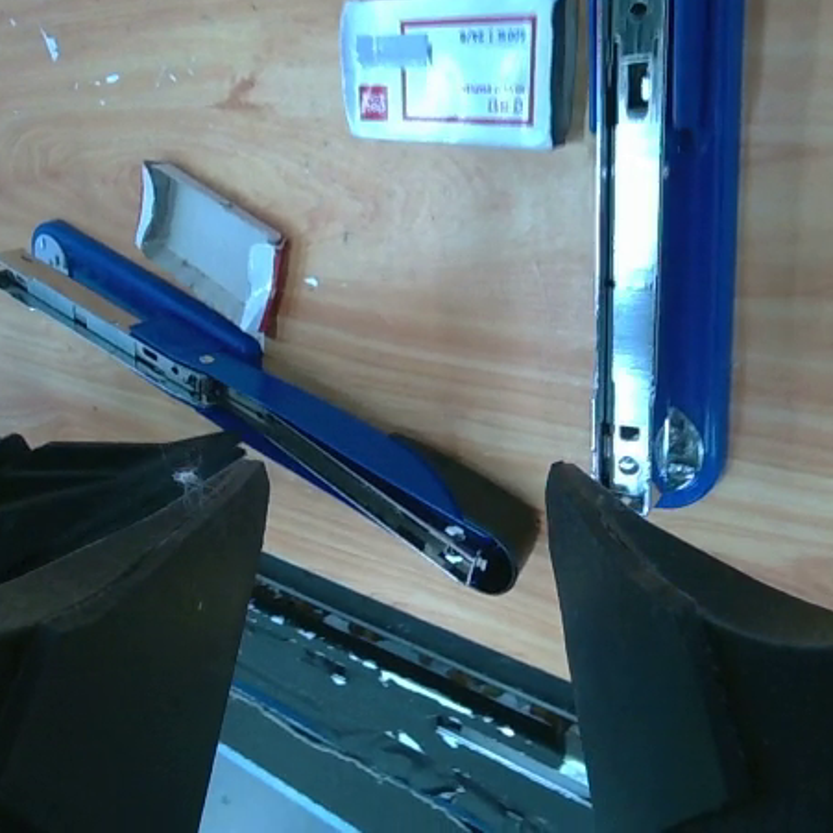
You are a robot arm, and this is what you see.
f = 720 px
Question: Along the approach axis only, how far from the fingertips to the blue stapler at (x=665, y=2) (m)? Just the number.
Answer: 0.076

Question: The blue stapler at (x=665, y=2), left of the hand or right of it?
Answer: right

